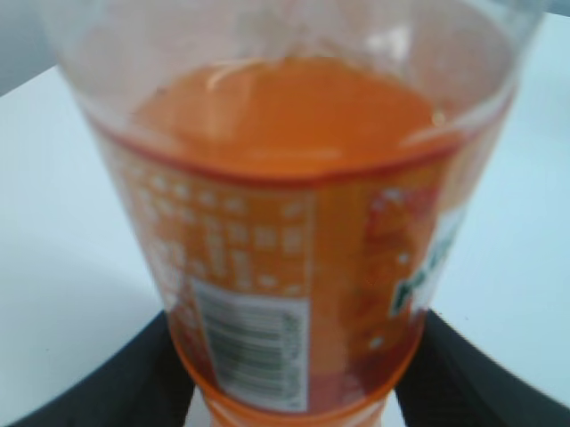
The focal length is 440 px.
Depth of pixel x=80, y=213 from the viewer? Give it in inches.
9.3 in

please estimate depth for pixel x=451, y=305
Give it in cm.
21.0 cm

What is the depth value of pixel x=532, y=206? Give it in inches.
10.2 in

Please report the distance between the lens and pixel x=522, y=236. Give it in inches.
9.5 in

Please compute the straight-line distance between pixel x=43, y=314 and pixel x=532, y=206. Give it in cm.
26.3 cm

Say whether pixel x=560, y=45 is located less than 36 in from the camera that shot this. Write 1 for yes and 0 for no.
1

